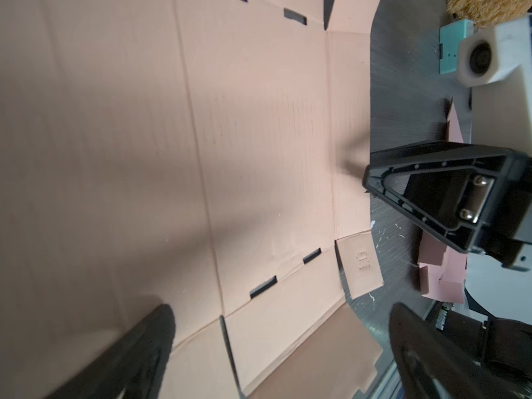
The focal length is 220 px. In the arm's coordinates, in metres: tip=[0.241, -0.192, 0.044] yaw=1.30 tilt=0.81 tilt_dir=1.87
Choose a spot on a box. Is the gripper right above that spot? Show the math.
Box: pixel (161, 139)
Spot straight below the gripper: (233, 288)
Gap right in the image ~ -0.033 m
Gap up in the image ~ 0.071 m
Image right, in the arm's axes = (cos(yaw), sin(yaw)) = (cos(1.30), sin(1.30)) = (0.267, 0.964)
Image up, in the arm's axes = (-sin(yaw), cos(yaw)) = (-0.964, 0.267)
Move = gap right * image right + gap up * image up = -0.033 * (0.267, 0.964) + 0.071 * (-0.964, 0.267) = (-0.077, -0.013) m
Goal = tip + move = (0.241, -0.192) + (-0.077, -0.013) = (0.164, -0.205) m
Distance to move = sqrt((-0.077)**2 + (-0.013)**2) = 0.078 m
Lined up (within 0.02 m)? 0.078 >= 0.02, so no
